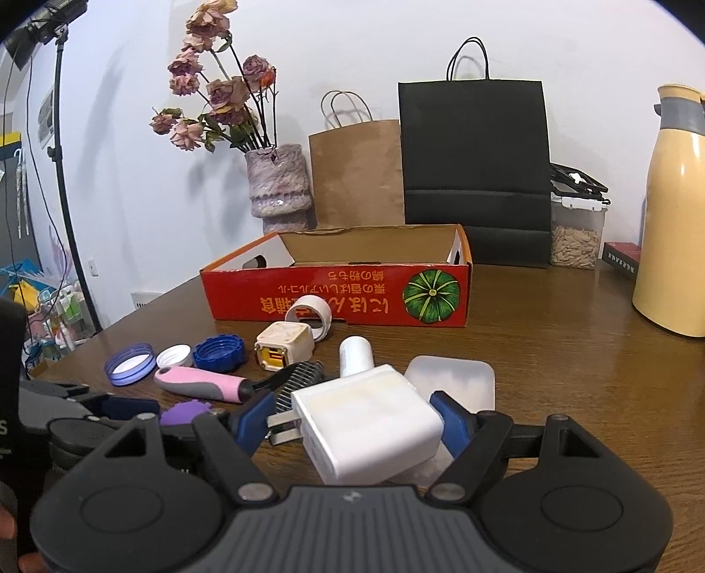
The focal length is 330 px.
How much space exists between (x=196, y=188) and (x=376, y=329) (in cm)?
79.1

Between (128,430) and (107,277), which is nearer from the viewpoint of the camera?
(128,430)

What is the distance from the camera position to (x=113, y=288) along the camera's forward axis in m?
1.258

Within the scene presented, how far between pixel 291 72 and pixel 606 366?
31.83 inches

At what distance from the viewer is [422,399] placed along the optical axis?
12.7 centimetres

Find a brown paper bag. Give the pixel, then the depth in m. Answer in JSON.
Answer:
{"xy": [357, 172], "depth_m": 0.598}

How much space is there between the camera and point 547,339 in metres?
0.298

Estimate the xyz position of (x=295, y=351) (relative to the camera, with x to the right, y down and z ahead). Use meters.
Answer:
(-0.052, 0.030, 0.287)

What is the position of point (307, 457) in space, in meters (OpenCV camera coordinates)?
(-0.031, 0.092, 0.202)

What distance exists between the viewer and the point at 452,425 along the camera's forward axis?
0.365 feet

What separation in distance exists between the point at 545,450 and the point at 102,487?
102mm

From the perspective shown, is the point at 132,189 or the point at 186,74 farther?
the point at 132,189

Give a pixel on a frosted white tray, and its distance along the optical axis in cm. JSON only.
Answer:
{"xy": [458, 378], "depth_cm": 19.9}

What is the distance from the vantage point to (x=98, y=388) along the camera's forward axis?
288 mm

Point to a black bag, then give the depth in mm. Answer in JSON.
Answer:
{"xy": [476, 172], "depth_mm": 479}

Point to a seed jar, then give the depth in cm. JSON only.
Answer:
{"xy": [575, 238], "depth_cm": 46.0}

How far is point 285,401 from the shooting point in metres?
0.228

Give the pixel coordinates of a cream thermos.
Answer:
(674, 220)

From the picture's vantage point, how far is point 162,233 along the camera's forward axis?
3.182ft

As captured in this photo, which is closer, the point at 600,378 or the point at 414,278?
the point at 600,378

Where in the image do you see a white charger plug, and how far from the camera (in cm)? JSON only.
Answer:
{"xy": [370, 427], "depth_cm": 11.4}

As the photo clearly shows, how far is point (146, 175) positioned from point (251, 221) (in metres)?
0.507

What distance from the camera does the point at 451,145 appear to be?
1.563 feet
